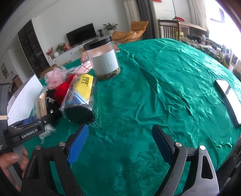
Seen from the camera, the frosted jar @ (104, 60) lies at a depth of 0.230 meters.
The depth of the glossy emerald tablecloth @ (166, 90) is 0.190 meters.
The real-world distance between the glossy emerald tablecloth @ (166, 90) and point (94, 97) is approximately 0.154 meters.
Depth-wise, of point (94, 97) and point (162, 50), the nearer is point (94, 97).
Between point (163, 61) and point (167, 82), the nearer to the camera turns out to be point (167, 82).
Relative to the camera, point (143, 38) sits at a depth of 2.155 meters.
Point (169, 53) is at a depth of 0.326 meters.
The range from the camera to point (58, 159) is 0.048 meters.
